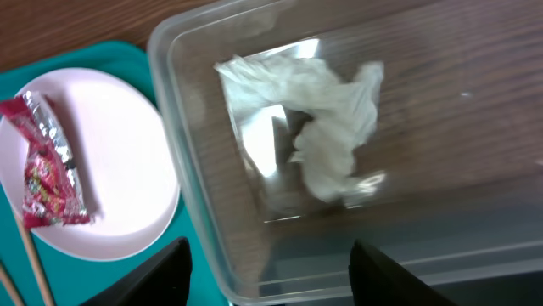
Prompt: On which side should I place a label so it stays clear of the red-and-silver wrapper, left or right?
Response: right

Prompt: Suppose a straight sweep across the picture passes the red-and-silver wrapper and then the white tissue. Does it end on the right or left side?
Response: right

Prompt: In photo terms, if a rope tied to the teal tray located at <78, 277> is pulled leftwards, does the teal tray located at <78, 277> move toward the centre or away from the centre?
Response: away from the centre

Prompt: Splitting the image down the middle and listing items per half, on which half's list, left or right, does the white plate located at <110, 120> appear?
Response: left

Prompt: If the photo were rotated a quarter turn clockwise, would the teal tray located at <78, 277> end up nearer the bottom or top?
Response: top

